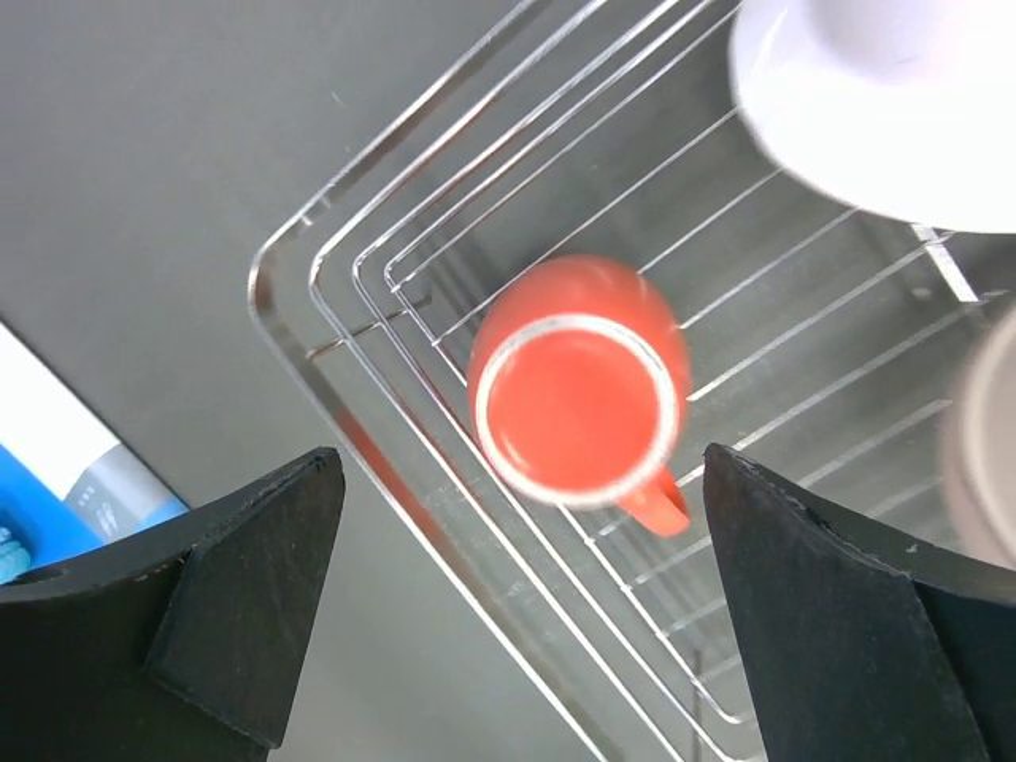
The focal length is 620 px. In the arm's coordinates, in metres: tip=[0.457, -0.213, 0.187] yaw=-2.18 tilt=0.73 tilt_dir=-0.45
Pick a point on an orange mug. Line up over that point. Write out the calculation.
Orange mug: at (580, 383)
Going straight down, the gripper lands at: (535, 433)
Error right in the picture ≈ 0.013 m
Error up in the picture ≈ 0.015 m
Picture right, in the arm's axes = (cos(yaw), sin(yaw)) = (cos(-2.18), sin(-2.18)) = (-0.572, -0.820)
Picture up, in the arm's axes = (-sin(yaw), cos(yaw)) = (0.820, -0.572)
Move = error right × picture right + error up × picture up = 0.013 × (-0.572, -0.820) + 0.015 × (0.820, -0.572) = (0.005, -0.019) m
Target = tip + move = (0.457, -0.213) + (0.005, -0.019) = (0.462, -0.232) m
Distance to move = √(0.005² + (-0.019)²) = 0.01965 m
Already lined up (within 0.02 m)? 0.01965 < 0.02, so yes
